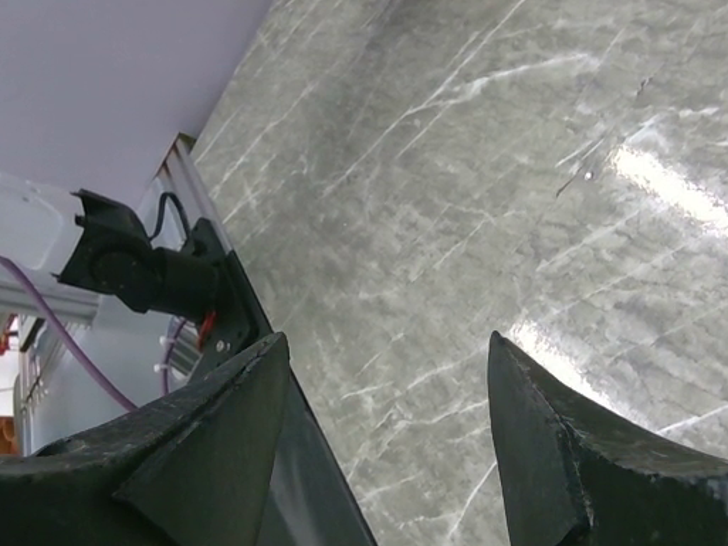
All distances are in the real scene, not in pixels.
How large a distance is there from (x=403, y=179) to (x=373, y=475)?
0.212 meters

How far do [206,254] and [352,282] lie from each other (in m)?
0.237

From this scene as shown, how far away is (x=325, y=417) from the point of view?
0.417m

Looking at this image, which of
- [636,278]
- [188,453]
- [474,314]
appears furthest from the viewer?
[474,314]

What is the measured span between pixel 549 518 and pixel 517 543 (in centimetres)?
2.8

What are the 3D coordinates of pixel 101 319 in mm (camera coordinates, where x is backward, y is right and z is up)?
(-825, -376, -67)

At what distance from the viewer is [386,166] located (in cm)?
43.8

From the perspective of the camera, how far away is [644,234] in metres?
0.272

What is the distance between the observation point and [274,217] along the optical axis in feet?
1.783

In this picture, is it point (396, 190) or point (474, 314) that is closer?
point (474, 314)

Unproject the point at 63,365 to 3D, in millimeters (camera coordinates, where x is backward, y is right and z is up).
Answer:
(-904, -471, -145)

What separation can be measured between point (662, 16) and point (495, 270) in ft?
0.551

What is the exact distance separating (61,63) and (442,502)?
655mm

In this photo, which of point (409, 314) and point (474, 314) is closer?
point (474, 314)

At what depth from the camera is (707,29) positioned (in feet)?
0.899

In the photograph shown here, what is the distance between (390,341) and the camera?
0.386 meters

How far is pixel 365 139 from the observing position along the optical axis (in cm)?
46.7

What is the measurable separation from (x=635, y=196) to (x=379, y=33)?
0.300 meters

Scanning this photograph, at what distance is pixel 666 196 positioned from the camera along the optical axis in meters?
0.268

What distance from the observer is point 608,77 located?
1.018ft

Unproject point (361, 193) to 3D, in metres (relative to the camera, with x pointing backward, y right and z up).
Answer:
(-0.453, -0.002, 0.064)

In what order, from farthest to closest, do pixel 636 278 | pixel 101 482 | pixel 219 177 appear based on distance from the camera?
pixel 219 177, pixel 636 278, pixel 101 482

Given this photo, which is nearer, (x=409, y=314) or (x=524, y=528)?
(x=524, y=528)
